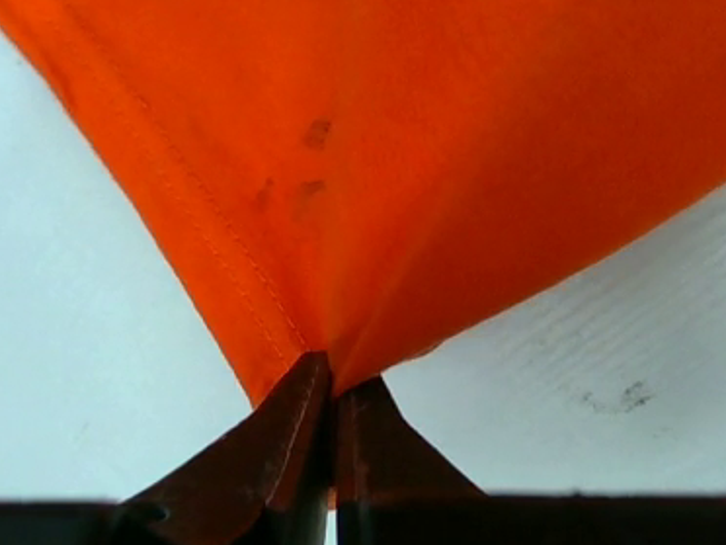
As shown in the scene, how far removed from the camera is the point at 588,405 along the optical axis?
0.201 metres

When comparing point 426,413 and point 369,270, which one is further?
point 426,413

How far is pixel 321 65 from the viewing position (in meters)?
0.157

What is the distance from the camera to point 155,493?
83 millimetres

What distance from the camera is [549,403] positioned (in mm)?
204

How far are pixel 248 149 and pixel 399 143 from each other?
1.45 inches

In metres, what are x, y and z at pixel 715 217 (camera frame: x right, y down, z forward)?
(0.081, -0.013, 0.174)

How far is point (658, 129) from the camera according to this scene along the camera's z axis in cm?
14.3

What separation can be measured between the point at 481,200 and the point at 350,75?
0.036m

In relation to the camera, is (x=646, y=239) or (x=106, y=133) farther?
(x=106, y=133)

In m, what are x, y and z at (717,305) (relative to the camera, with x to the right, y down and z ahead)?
(0.085, 0.008, 0.181)

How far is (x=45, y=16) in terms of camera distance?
0.200 metres

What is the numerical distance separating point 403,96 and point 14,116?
0.431ft

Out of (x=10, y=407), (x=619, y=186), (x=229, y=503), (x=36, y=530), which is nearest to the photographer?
(x=36, y=530)

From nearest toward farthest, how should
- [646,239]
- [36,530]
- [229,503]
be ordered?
1. [36,530]
2. [229,503]
3. [646,239]

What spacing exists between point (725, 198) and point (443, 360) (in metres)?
0.081

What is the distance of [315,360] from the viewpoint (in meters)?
0.140

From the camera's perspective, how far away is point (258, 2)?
0.528 feet

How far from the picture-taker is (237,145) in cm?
17.1

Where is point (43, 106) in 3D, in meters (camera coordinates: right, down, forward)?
(-0.091, -0.047, 0.218)

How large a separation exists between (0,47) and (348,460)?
0.180 m

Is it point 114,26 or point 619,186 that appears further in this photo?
point 114,26
